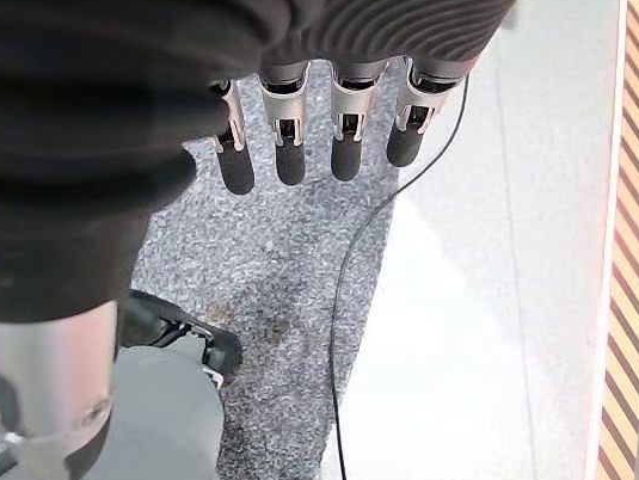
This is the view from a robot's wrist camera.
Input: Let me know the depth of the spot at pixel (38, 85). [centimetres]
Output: 3.8
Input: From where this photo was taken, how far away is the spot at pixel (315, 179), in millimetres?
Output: 579
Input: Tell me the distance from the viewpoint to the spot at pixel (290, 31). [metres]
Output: 0.067
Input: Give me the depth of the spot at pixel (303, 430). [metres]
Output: 0.514
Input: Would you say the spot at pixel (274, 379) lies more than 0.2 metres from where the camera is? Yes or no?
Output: Yes.
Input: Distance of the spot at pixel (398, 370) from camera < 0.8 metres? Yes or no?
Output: Yes.
